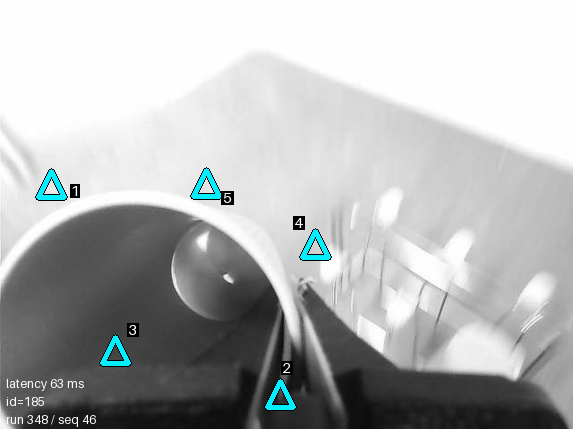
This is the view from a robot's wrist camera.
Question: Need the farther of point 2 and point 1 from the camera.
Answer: point 1

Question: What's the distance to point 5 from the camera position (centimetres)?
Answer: 68.2 centimeters

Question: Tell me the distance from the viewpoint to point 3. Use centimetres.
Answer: 15.1 centimeters

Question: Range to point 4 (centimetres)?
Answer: 58.9 centimeters

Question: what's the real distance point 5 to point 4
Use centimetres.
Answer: 22.4 centimeters

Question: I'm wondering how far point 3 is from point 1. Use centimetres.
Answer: 66.9 centimeters

